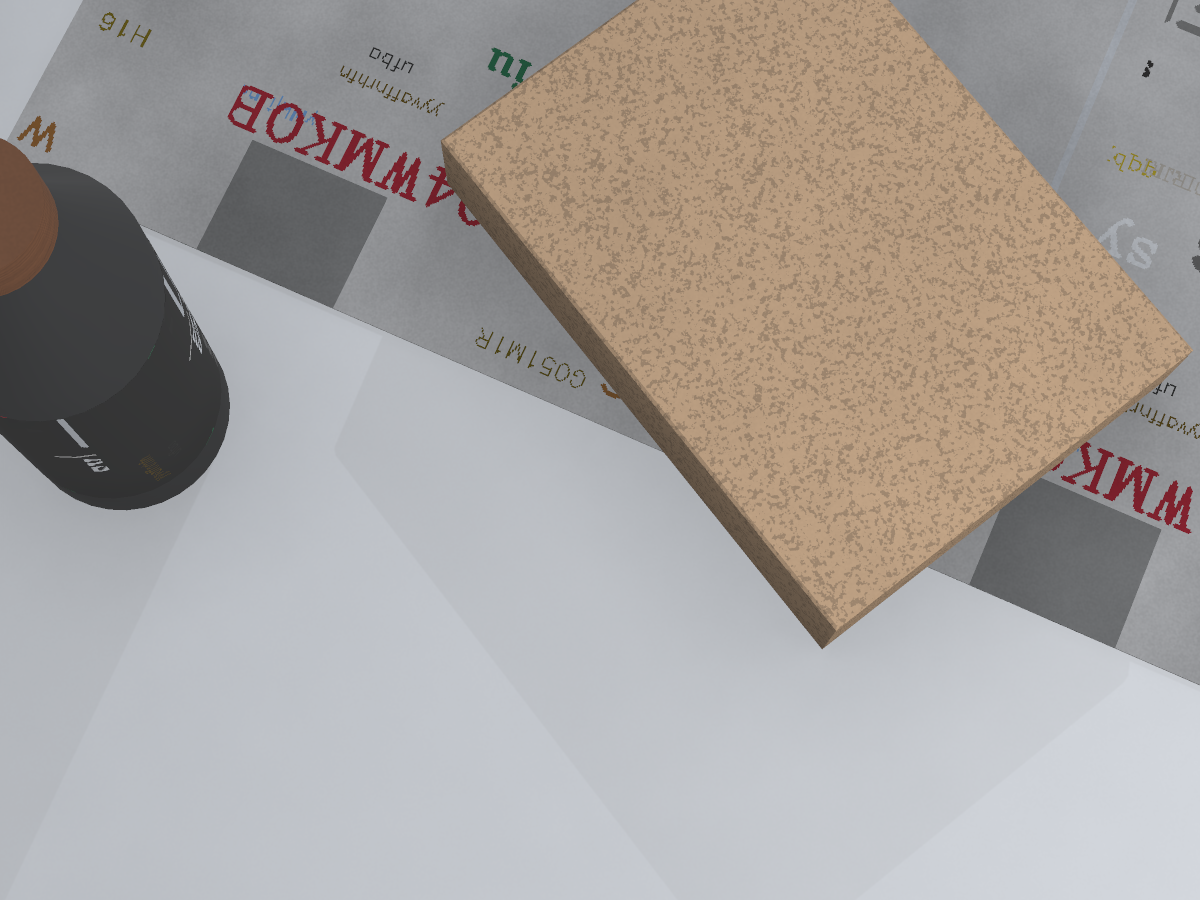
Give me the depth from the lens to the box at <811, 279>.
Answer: 55.3 cm
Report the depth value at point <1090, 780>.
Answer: 55.7 cm
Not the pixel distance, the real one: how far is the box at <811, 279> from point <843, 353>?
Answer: 2.1 cm
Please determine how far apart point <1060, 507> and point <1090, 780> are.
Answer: 7.1 cm
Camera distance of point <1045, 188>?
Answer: 55.9 cm
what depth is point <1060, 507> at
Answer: 57.3 cm
